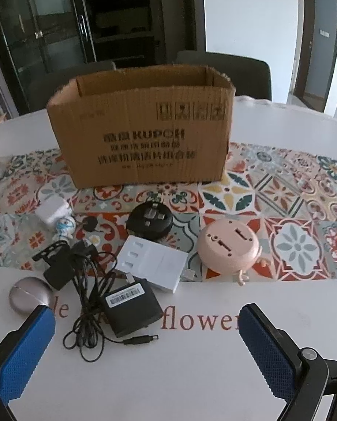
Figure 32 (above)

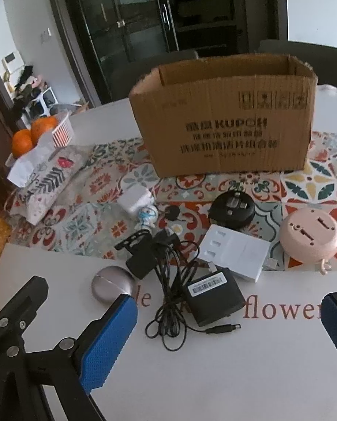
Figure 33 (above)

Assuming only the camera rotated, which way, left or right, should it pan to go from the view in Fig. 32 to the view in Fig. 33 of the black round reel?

left

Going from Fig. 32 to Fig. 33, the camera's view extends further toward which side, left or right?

left

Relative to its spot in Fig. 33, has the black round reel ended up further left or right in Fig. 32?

left

